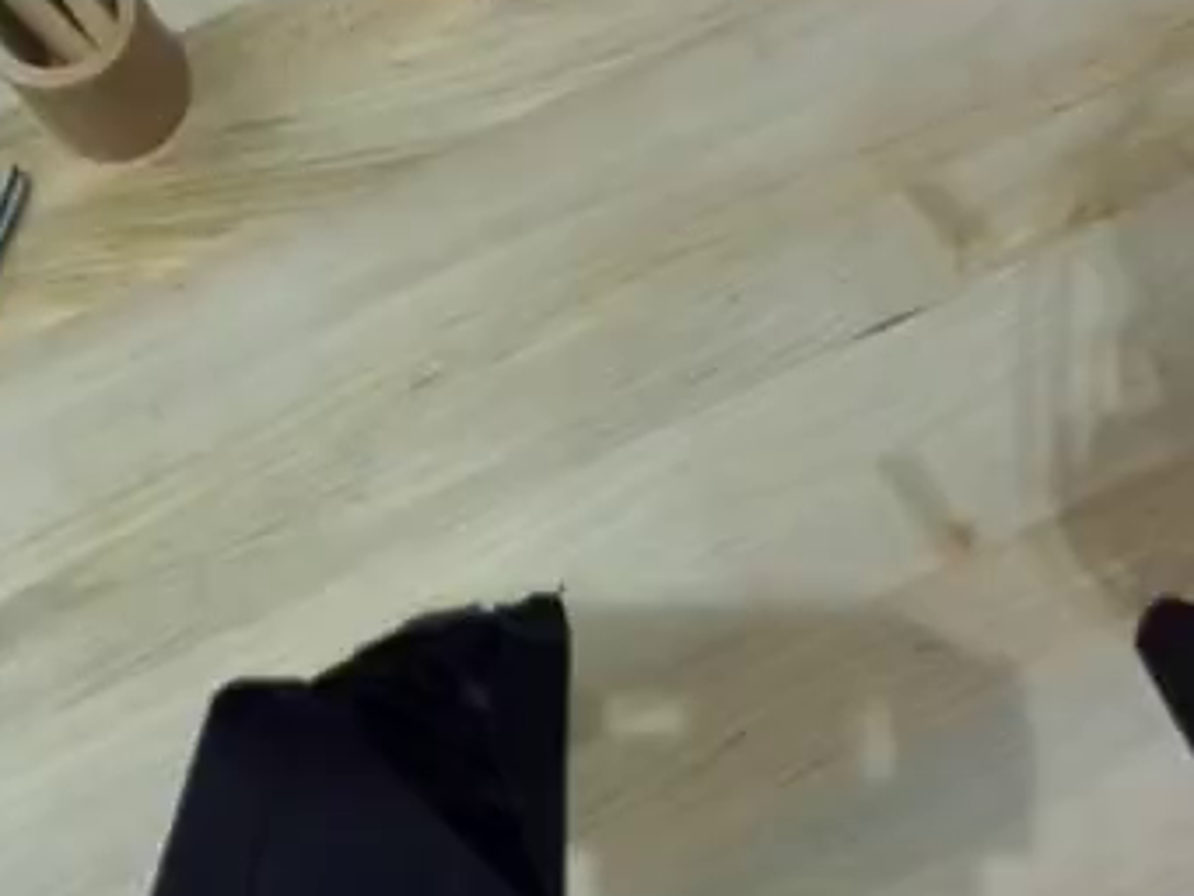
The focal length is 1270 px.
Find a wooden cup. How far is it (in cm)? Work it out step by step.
Pixel: (106, 99)
Opposite edges: (33, 113), (153, 11)
Apparent span = sqrt((153 - 33)^2 + (113 - 11)^2) = 157 px
Physical span ≈ 5.7 cm
Distance = focal length * physical span / apparent span = 1270 * 5.7 / 157 = 46.1 cm
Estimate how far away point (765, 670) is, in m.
0.460
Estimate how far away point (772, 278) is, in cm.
48.5
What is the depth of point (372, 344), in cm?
48.5
